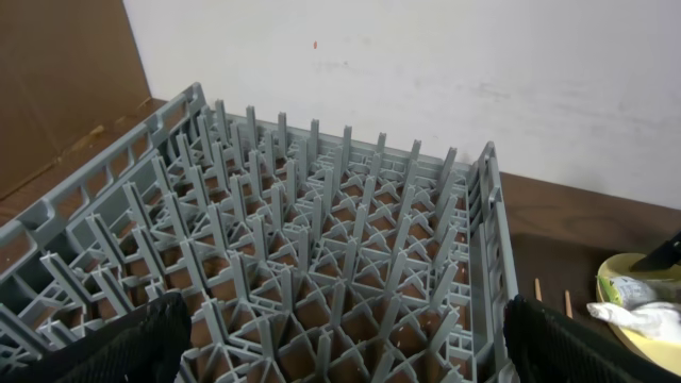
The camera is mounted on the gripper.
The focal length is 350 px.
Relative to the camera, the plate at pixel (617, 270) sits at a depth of 450 mm.
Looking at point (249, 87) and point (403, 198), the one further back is point (249, 87).
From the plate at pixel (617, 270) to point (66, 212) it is 691 mm.
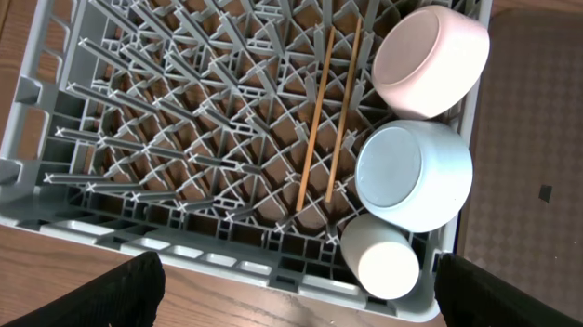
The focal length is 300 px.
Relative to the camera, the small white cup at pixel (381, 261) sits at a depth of 279 mm.
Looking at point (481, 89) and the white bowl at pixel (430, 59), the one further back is point (481, 89).
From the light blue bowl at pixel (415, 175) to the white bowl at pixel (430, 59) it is 105 mm.
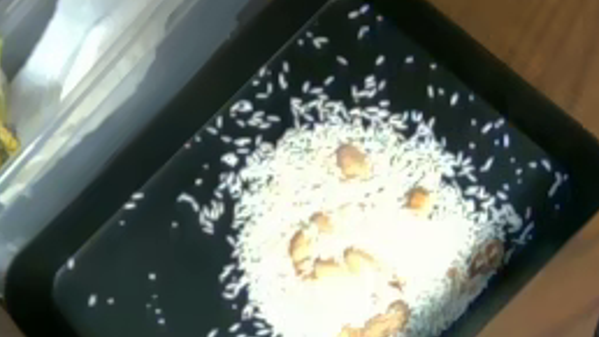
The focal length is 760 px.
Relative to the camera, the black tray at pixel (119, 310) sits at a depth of 420 mm.
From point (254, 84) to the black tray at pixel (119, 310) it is 148 mm.
